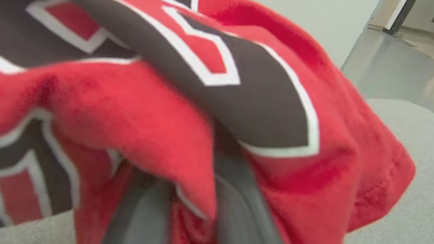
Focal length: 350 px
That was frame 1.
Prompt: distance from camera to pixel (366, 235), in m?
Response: approx. 0.41 meters

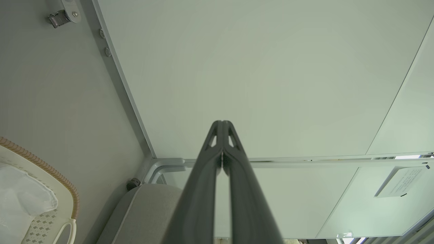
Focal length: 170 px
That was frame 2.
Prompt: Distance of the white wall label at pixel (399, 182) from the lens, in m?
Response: approx. 0.91 meters

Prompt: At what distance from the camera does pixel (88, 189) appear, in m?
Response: approx. 0.59 meters

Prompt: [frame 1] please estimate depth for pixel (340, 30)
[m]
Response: approx. 1.08 meters

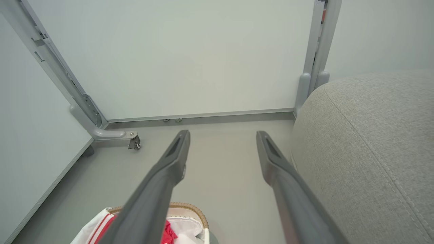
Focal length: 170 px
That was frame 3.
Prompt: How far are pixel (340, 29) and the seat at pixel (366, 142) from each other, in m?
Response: approx. 0.50 meters

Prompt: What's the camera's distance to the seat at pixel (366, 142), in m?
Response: approx. 0.24 meters

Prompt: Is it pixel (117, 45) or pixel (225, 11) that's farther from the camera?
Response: pixel (117, 45)

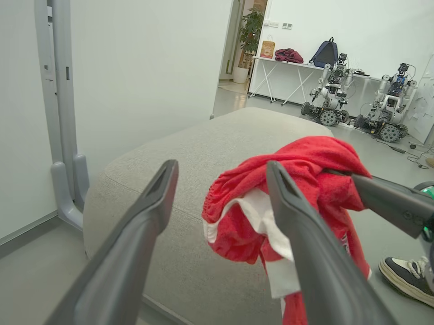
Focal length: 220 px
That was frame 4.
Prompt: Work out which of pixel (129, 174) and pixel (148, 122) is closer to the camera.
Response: pixel (129, 174)

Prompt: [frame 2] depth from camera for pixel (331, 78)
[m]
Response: approx. 0.65 meters

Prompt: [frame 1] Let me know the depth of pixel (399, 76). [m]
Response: approx. 2.85 meters

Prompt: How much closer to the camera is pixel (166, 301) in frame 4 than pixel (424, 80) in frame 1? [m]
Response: 2.52 meters

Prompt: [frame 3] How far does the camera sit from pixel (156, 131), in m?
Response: approx. 0.91 meters

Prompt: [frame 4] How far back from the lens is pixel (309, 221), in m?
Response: approx. 0.08 meters

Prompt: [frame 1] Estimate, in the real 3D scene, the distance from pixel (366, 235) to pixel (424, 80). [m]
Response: approx. 2.99 meters

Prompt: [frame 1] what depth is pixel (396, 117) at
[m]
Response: approx. 0.76 meters

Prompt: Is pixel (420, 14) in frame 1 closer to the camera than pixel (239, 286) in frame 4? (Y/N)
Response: N

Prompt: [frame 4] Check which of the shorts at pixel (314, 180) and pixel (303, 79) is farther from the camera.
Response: pixel (303, 79)

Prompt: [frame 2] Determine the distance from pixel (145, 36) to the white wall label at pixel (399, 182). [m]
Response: approx. 1.54 meters

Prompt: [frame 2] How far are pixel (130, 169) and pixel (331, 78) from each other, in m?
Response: approx. 1.02 meters

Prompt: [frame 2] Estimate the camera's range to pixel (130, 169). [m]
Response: approx. 0.85 meters

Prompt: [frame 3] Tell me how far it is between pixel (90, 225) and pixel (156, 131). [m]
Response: approx. 0.58 meters

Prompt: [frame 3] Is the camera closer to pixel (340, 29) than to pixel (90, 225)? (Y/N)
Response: N

